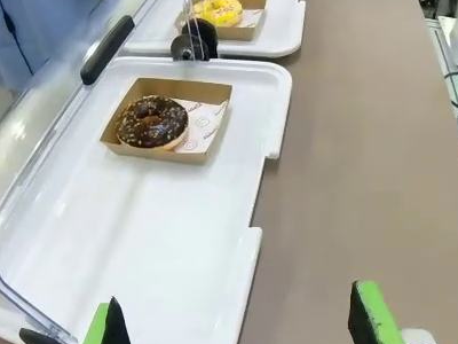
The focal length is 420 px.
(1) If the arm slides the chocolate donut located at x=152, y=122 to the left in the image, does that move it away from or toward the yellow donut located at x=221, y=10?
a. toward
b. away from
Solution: b
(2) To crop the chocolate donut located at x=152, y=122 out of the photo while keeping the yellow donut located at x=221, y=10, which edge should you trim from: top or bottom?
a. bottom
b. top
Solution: a
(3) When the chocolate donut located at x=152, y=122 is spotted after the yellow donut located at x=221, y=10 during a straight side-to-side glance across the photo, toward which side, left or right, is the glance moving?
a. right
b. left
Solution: b
